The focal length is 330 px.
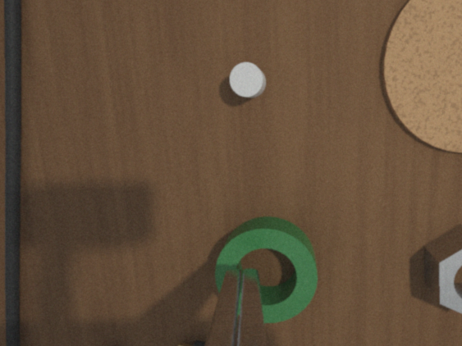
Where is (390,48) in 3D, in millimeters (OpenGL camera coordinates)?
(77, 60, -152)

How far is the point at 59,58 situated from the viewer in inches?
7.41

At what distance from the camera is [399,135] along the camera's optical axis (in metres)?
0.163

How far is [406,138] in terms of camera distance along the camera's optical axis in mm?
162

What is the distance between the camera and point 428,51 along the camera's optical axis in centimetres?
14.9

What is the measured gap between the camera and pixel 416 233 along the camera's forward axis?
171 millimetres

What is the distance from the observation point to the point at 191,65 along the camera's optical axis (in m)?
0.176

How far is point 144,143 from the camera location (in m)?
0.189

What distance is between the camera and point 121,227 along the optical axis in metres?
0.201

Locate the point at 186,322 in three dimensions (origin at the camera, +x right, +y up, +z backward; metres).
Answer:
(-0.026, -0.091, -0.207)

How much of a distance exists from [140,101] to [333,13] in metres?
0.109
